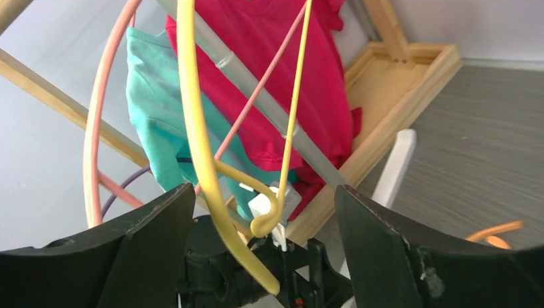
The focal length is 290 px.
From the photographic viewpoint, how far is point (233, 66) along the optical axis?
29.6 cm

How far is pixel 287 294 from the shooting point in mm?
333

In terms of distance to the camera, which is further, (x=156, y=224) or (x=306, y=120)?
(x=306, y=120)

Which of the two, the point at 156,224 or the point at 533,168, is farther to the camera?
the point at 533,168

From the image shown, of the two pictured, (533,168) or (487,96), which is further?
(487,96)

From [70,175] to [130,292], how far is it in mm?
585

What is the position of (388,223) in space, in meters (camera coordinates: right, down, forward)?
(0.037, 0.022, 0.091)

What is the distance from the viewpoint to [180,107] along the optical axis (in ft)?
1.015

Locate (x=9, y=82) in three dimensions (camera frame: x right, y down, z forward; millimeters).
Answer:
(-432, -118, 466)

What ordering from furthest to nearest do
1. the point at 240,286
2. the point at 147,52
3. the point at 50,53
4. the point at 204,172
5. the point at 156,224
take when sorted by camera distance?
1. the point at 50,53
2. the point at 147,52
3. the point at 240,286
4. the point at 204,172
5. the point at 156,224

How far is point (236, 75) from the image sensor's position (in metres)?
0.302

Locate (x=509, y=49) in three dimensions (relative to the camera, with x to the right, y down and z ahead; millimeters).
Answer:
(423, -185, 517)

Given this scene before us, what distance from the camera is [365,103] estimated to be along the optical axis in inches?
26.87

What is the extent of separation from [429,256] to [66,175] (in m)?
0.648

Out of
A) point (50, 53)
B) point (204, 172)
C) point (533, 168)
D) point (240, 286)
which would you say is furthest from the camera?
point (50, 53)

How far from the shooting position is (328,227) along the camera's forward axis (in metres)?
0.549

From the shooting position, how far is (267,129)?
37.0cm

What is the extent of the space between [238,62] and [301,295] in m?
0.272

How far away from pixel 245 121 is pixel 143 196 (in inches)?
14.78

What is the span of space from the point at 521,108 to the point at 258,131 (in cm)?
42.0

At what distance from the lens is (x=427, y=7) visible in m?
0.568

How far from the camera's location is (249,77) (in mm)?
309

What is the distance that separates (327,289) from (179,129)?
0.817 ft
